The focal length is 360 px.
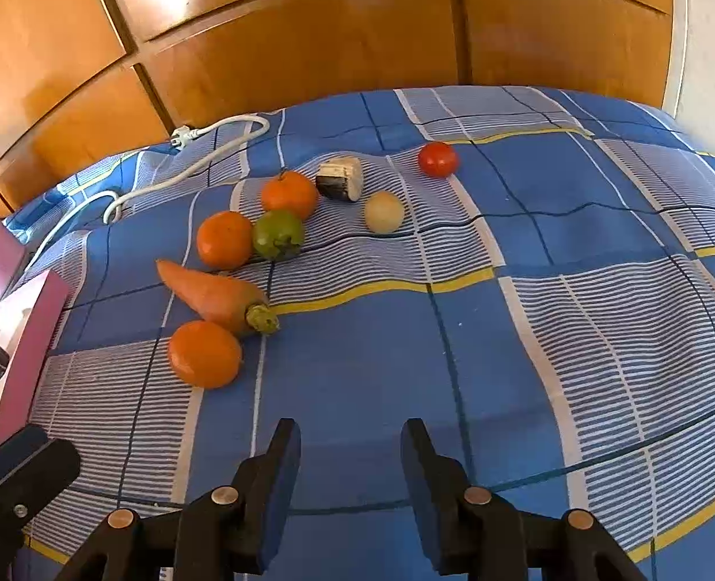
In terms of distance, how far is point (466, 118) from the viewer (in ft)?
1.001

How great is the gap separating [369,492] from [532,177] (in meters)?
0.234

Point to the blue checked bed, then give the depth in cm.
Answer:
(558, 334), 15.1 cm

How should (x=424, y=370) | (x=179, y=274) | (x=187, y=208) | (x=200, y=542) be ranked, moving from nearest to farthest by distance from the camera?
(x=200, y=542)
(x=424, y=370)
(x=179, y=274)
(x=187, y=208)

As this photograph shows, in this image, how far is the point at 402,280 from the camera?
0.633ft

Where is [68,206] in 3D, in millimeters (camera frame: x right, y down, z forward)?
(-439, -147, 399)

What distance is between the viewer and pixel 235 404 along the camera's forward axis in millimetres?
160

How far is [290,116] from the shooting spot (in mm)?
361

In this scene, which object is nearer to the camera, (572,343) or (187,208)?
(572,343)

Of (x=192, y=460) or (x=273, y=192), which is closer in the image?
(x=192, y=460)

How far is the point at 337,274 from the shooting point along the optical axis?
0.205 metres

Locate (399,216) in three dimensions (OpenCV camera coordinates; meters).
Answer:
(0.025, -0.045, 0.212)

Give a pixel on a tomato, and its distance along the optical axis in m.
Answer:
(438, 159), 0.239 m

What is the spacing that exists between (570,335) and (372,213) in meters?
0.132

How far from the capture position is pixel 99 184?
399 mm

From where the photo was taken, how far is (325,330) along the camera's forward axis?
18.0 cm

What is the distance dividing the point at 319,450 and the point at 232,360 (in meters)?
0.061

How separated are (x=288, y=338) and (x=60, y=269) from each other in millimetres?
290

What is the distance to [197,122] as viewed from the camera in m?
0.397
